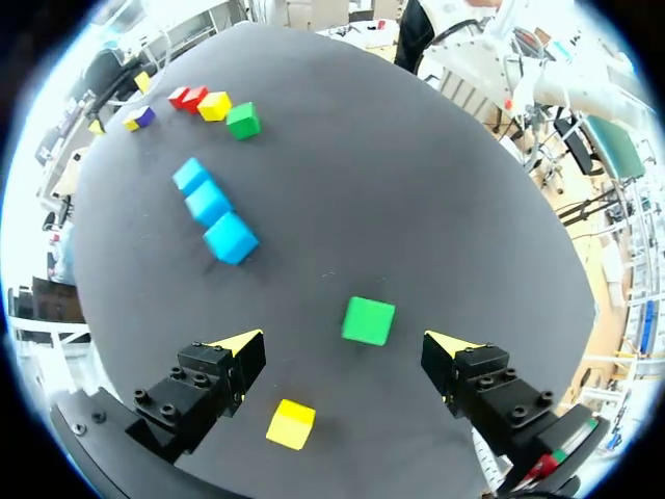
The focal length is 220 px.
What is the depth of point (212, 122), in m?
0.221
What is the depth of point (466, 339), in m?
0.177
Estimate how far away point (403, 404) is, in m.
0.163
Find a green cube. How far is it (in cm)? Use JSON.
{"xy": [370, 320], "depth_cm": 15.2}
